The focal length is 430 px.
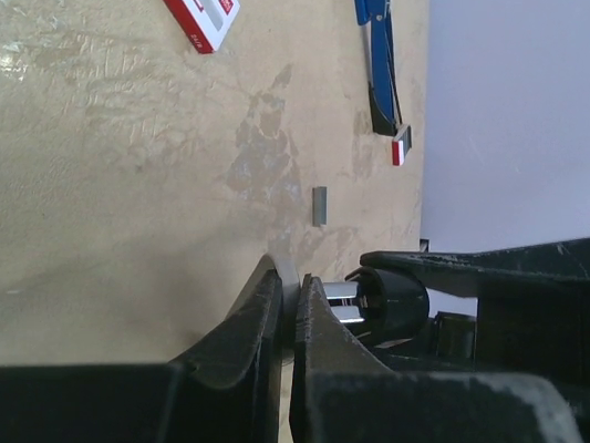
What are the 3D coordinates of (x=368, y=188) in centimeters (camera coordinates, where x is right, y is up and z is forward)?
(9.0, 4.0, 52.6)

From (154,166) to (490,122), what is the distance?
28.36 inches

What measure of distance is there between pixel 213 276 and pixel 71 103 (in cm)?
13.1

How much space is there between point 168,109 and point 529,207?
75.4 cm

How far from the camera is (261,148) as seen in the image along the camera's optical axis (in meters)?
0.30

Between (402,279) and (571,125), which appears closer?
(402,279)

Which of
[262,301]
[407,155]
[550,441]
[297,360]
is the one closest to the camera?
[550,441]

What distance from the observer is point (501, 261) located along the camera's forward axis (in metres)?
0.16

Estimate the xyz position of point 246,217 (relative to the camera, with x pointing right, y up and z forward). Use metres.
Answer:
(-0.033, 0.003, 0.295)

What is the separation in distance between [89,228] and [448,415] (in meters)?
0.19

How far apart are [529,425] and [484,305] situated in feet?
0.62

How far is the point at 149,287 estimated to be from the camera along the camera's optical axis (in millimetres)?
224

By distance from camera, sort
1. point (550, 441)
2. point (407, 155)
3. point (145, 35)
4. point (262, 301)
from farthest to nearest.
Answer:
point (407, 155) > point (145, 35) > point (262, 301) > point (550, 441)

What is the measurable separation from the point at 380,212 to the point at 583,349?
430mm

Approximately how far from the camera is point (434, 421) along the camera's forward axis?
0.100 ft

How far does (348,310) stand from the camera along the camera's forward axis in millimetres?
157

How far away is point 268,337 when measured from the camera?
0.09 m

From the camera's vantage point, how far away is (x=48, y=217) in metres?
0.17

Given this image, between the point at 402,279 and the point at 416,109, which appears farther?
the point at 416,109

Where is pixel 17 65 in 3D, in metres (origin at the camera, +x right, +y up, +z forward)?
(-0.099, 0.055, 0.155)

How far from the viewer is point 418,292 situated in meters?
0.18

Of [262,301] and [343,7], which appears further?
[343,7]

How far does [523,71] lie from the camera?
2.379 feet
